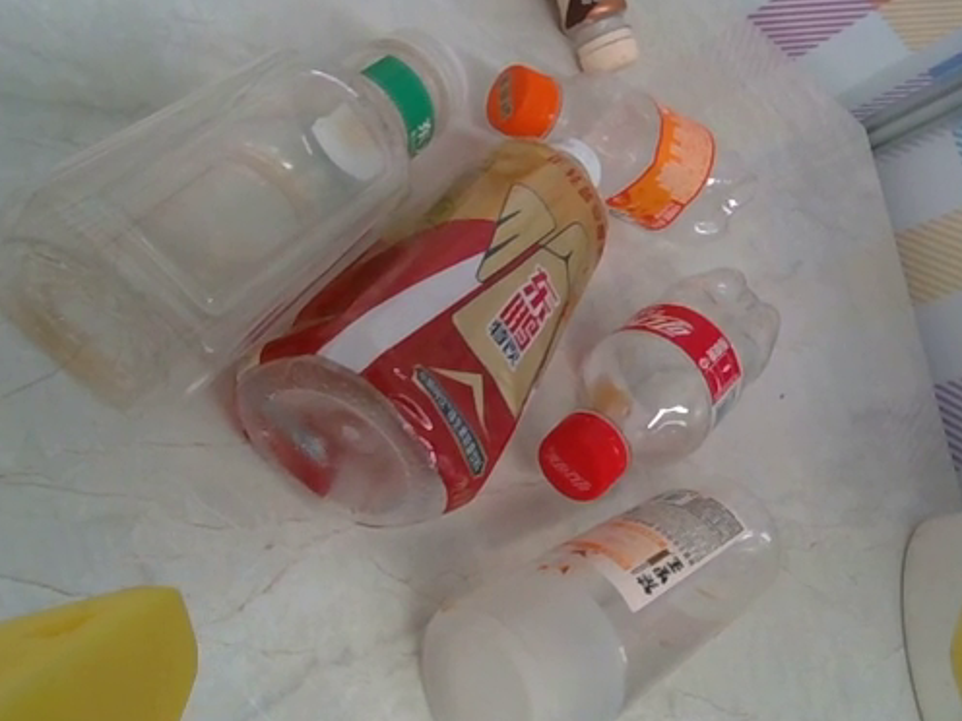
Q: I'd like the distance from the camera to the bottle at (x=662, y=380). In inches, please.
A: Around 11.8 inches.
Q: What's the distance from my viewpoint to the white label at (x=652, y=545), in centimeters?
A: It's roughly 26.7 centimeters from the lens.
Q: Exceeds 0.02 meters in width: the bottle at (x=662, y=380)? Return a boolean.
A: True
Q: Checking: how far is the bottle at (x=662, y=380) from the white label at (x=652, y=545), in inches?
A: 2.6 inches
